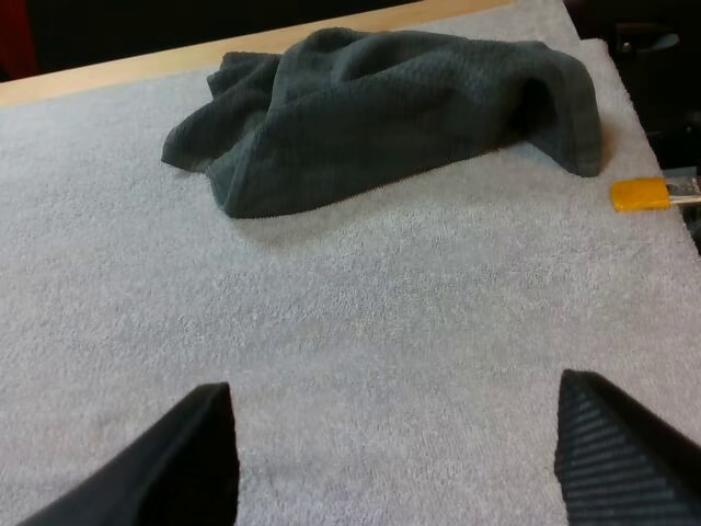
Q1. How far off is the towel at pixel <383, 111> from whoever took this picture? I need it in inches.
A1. ~19.6 in

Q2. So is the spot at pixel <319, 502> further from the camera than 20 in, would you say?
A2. no

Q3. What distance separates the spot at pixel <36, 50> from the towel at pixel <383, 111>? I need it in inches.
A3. ~34.9 in

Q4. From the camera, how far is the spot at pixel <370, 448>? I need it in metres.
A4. ~0.364 m

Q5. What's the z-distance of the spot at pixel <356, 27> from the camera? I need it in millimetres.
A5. ~686 mm

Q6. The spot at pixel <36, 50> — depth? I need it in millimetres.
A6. ~1134 mm

